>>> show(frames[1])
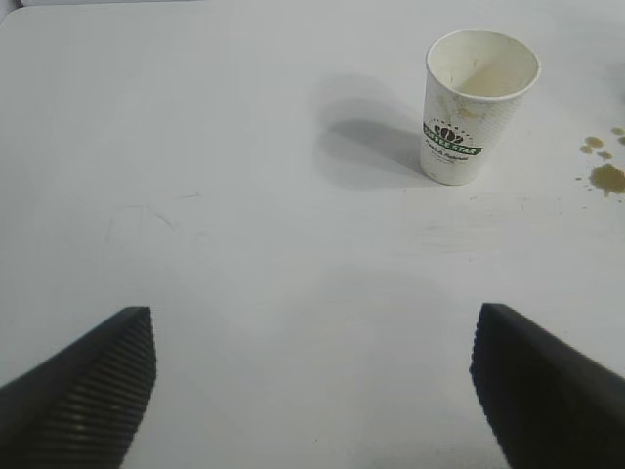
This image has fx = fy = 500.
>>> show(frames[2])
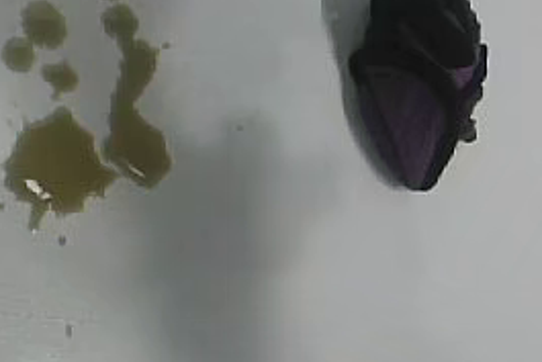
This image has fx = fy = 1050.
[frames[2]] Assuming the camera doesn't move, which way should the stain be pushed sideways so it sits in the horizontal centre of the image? Right
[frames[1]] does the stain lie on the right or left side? Right
